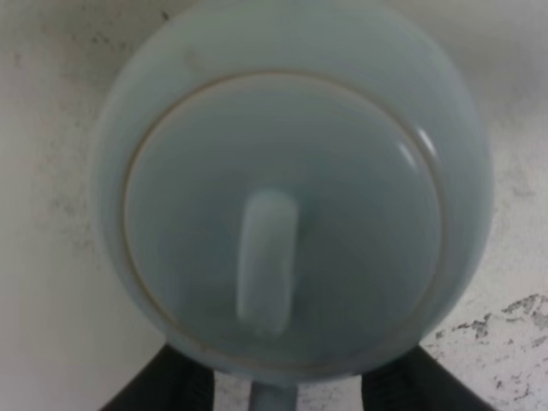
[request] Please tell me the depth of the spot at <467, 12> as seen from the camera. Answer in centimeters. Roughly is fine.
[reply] 13 centimeters
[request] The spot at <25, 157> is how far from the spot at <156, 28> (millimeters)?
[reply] 56 millimeters
